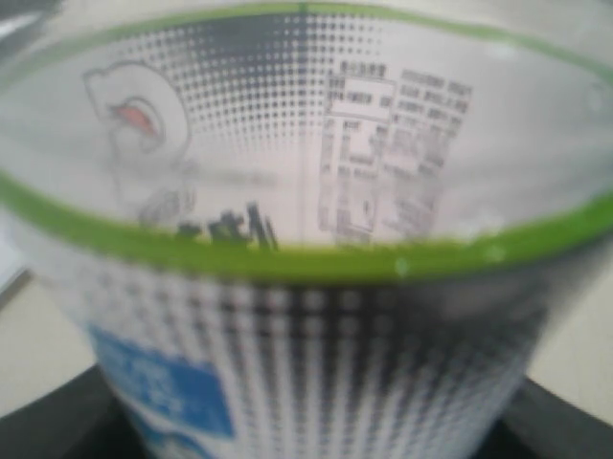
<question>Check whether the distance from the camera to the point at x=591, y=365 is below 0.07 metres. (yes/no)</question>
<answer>No</answer>
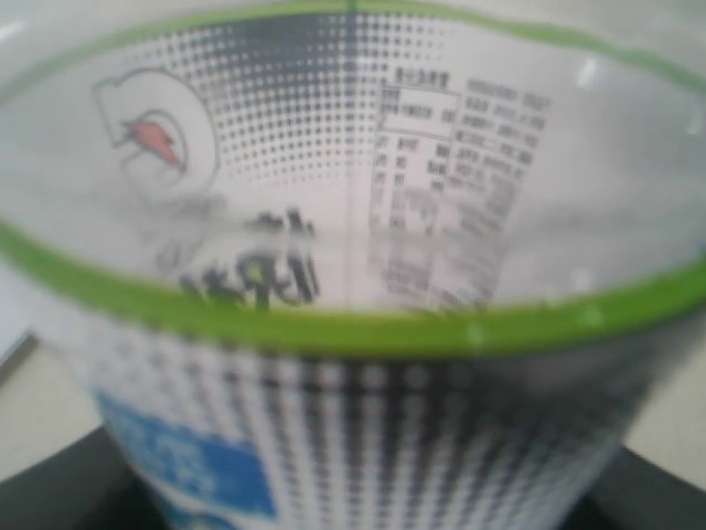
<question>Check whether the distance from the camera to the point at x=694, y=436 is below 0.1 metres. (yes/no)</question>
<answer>No</answer>
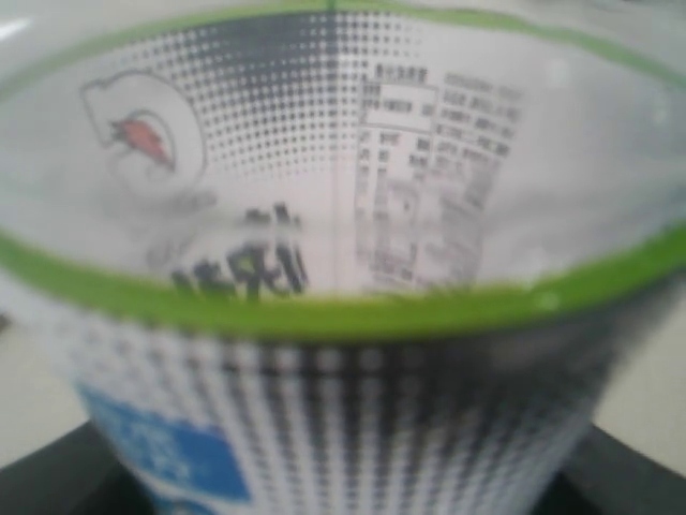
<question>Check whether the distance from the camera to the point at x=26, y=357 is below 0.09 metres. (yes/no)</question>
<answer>No</answer>
